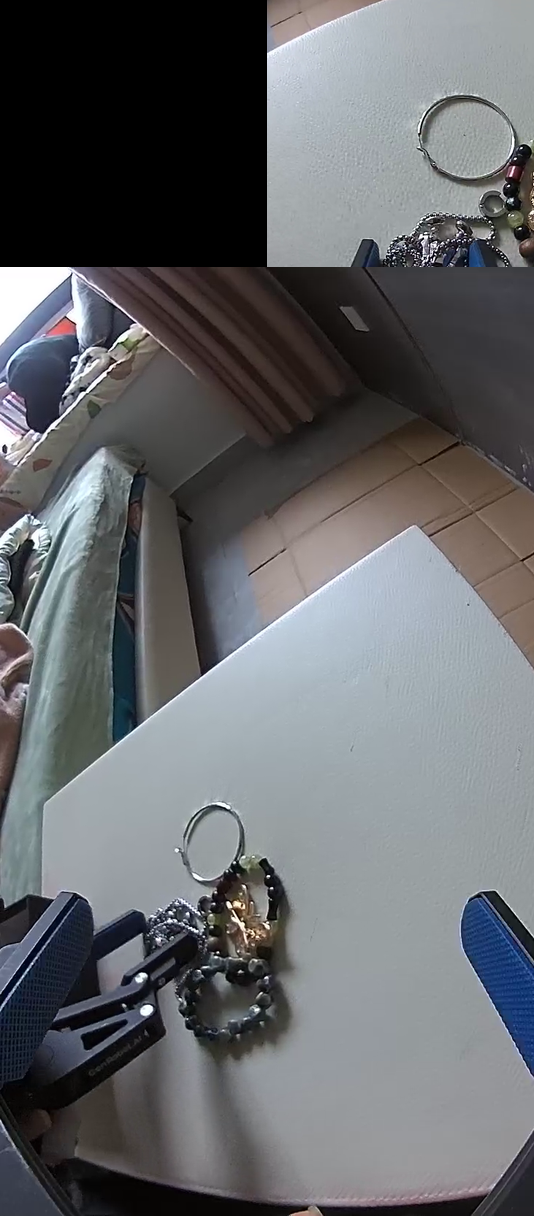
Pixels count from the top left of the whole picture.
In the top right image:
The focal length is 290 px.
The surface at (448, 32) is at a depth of 7.4 inches.
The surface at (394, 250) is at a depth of 4.7 inches.
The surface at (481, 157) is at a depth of 5.5 inches.
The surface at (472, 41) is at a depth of 7.2 inches.
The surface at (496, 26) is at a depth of 7.4 inches.
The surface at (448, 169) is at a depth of 5.5 inches.
